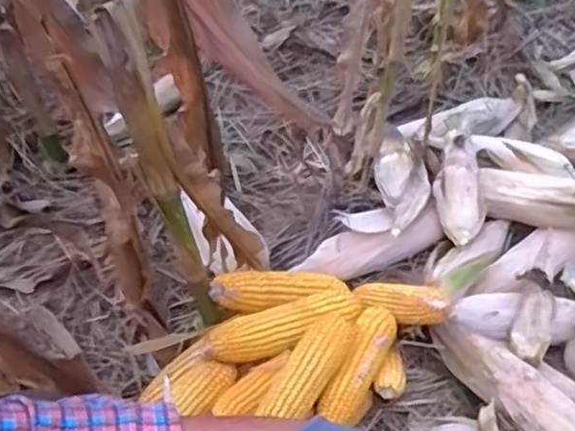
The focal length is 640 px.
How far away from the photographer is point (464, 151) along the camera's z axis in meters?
0.945

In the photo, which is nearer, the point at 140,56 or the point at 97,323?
the point at 140,56

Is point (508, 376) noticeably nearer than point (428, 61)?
Yes

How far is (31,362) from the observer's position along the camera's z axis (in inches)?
20.98

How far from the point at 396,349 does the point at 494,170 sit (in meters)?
0.330

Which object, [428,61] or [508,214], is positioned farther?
[428,61]

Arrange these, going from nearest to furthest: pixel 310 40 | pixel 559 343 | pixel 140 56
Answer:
pixel 140 56 → pixel 559 343 → pixel 310 40

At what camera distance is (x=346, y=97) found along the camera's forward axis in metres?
1.124

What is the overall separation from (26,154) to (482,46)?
2.719 ft

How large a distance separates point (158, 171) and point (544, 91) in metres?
0.796

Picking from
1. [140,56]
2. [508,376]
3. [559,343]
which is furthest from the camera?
[559,343]

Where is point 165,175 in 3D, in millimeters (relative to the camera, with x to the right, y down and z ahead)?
(-118, -38, 646)

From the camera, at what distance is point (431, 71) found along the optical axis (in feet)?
3.914

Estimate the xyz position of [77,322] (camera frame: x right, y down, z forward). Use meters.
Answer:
(-0.305, 0.158, 0.953)

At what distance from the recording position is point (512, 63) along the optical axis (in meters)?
1.186

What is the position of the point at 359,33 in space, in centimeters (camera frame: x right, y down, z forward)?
(12.0, -29.5, 107.6)

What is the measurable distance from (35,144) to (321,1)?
0.630 metres

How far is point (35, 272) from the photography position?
102.5cm

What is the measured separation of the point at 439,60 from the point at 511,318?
54.8cm

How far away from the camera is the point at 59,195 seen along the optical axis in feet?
3.661

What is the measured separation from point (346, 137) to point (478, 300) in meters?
0.365

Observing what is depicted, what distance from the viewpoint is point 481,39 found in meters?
1.186

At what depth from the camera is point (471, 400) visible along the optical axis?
812 mm
